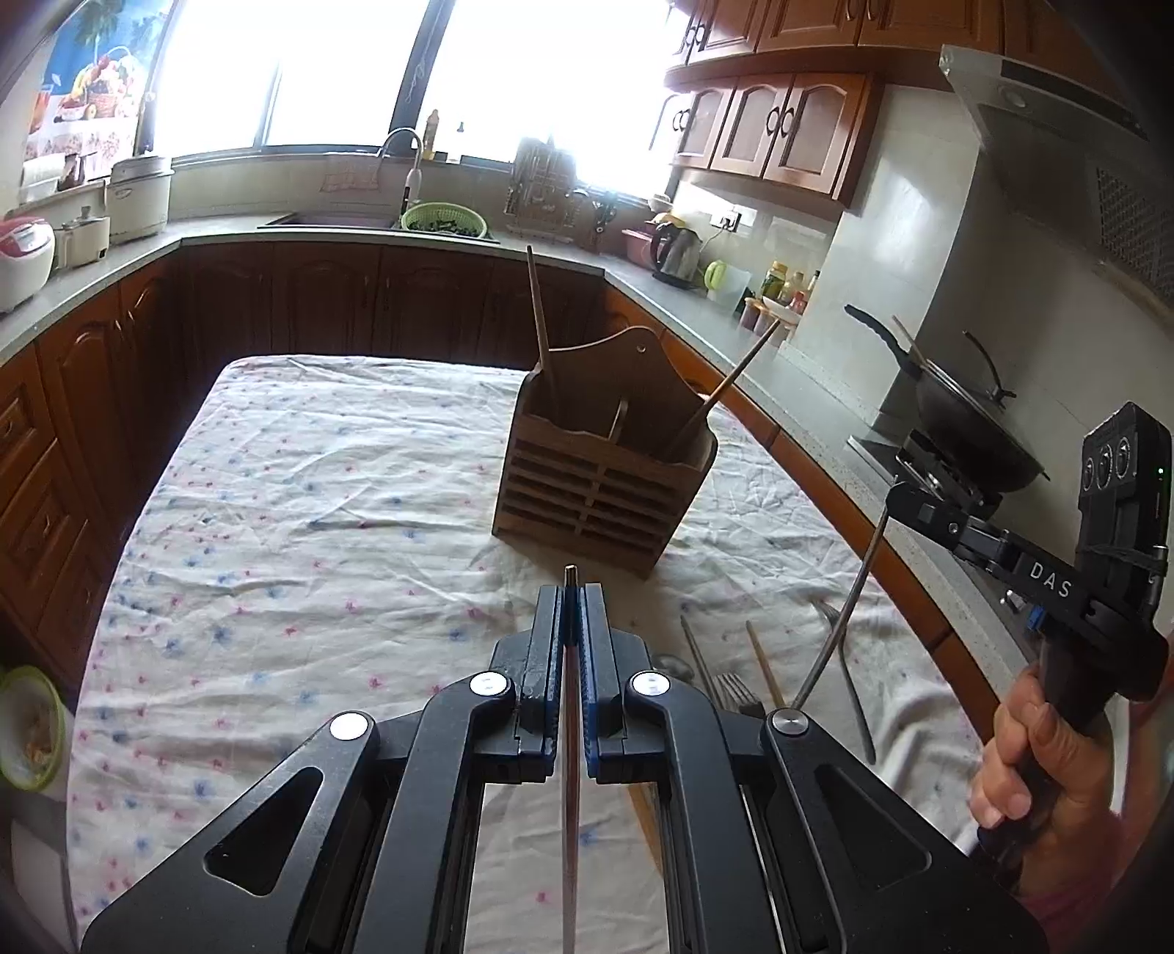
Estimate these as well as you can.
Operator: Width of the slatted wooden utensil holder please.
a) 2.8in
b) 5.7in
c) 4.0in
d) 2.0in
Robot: b)
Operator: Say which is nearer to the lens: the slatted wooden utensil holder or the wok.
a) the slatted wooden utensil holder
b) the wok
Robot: a)
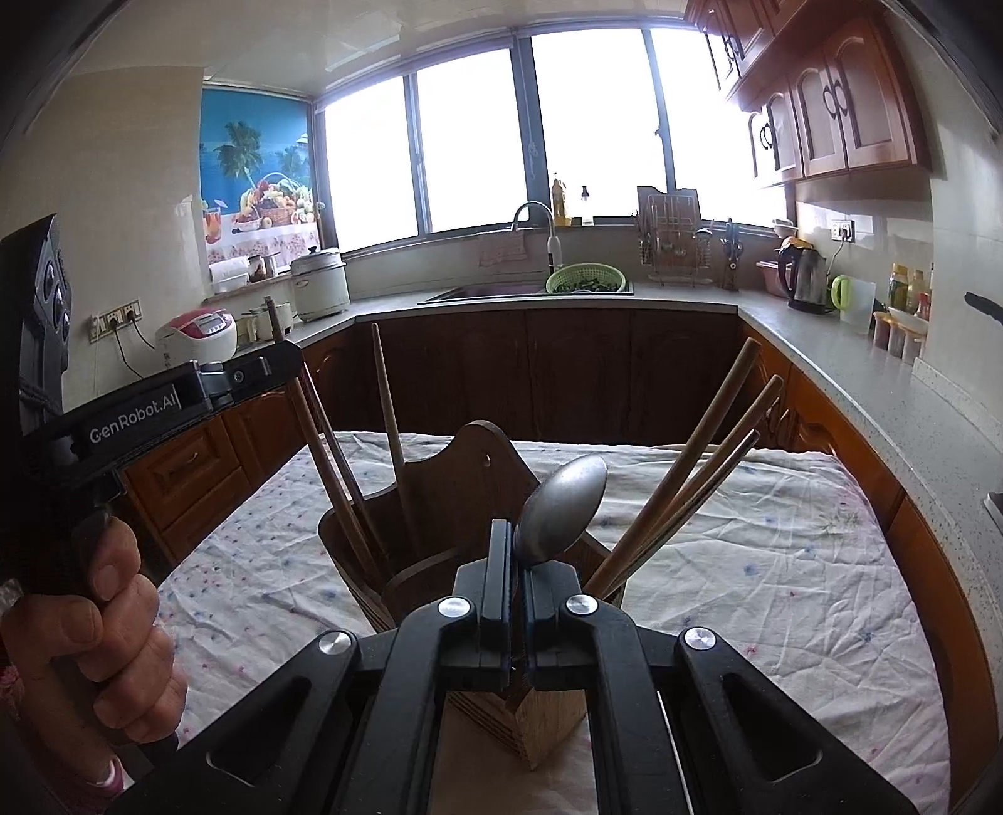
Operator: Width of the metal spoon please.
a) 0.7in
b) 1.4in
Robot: a)
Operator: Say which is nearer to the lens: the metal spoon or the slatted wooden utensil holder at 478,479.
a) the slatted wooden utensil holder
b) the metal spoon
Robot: b)
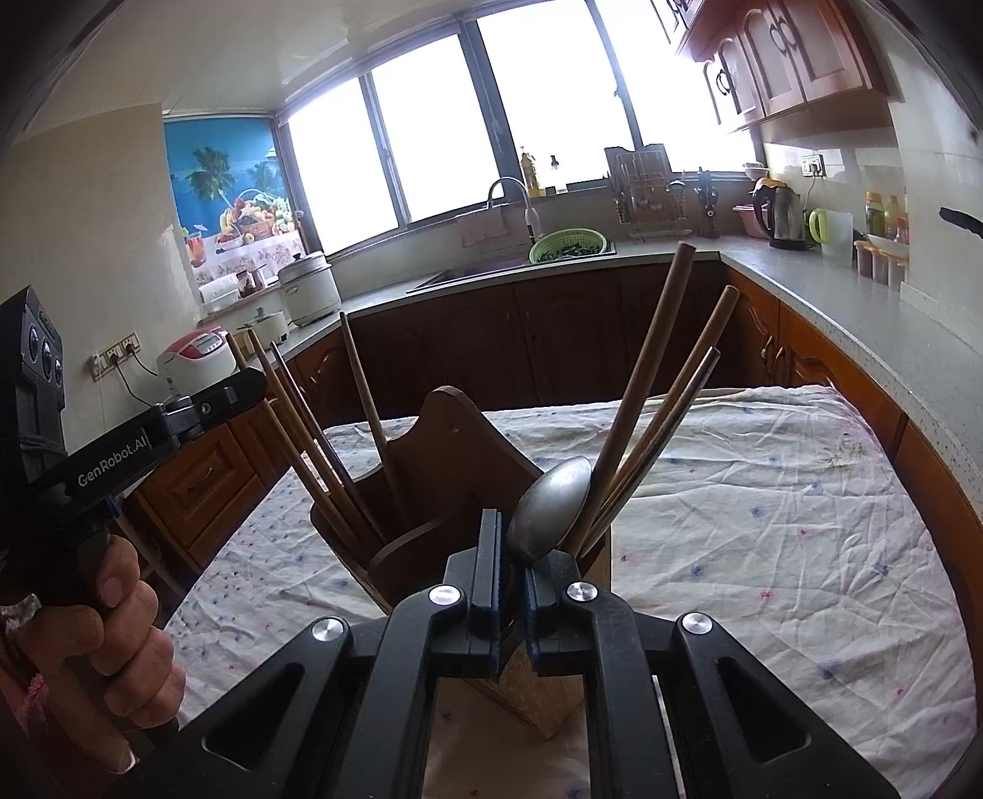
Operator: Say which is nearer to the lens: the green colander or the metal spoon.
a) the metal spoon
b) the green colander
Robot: a)
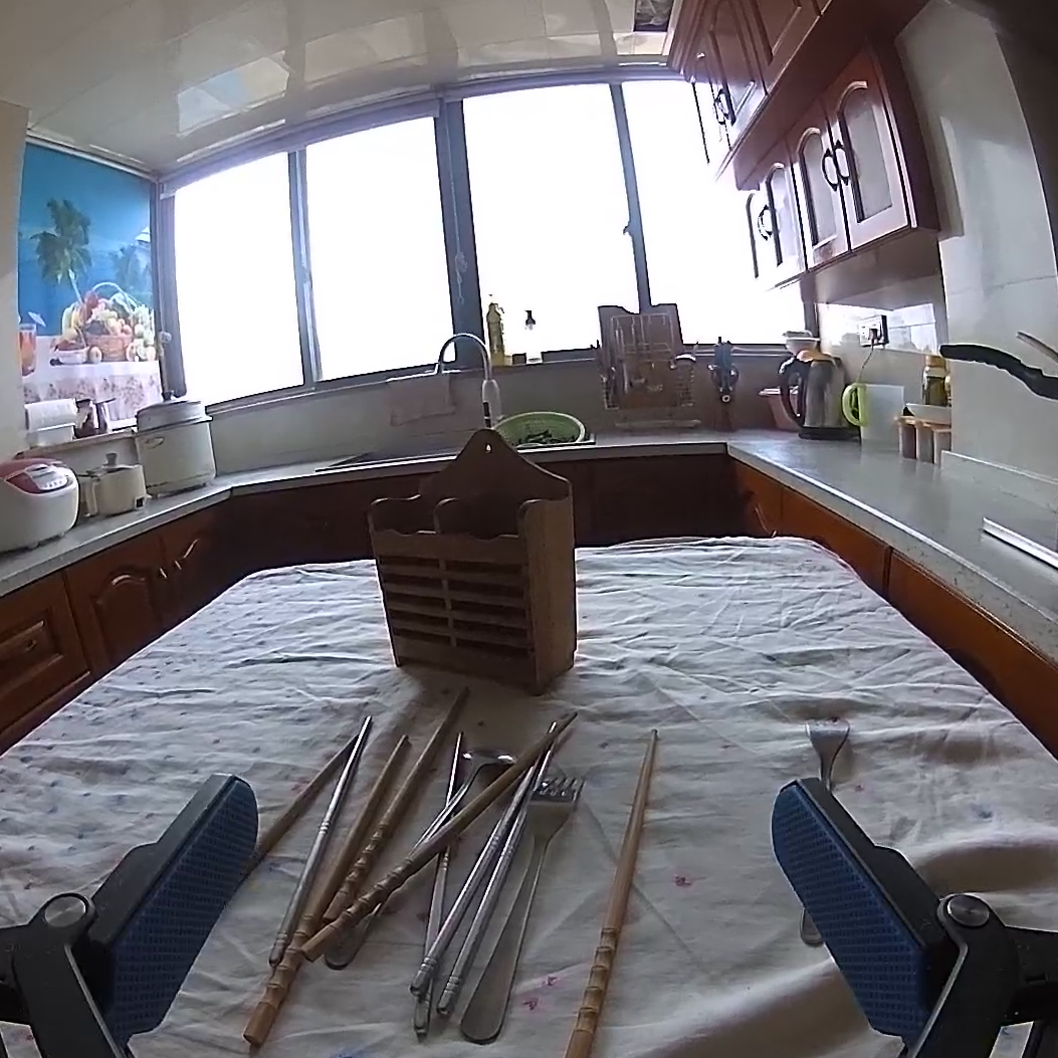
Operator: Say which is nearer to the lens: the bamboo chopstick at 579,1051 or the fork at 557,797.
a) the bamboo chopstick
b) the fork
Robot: a)
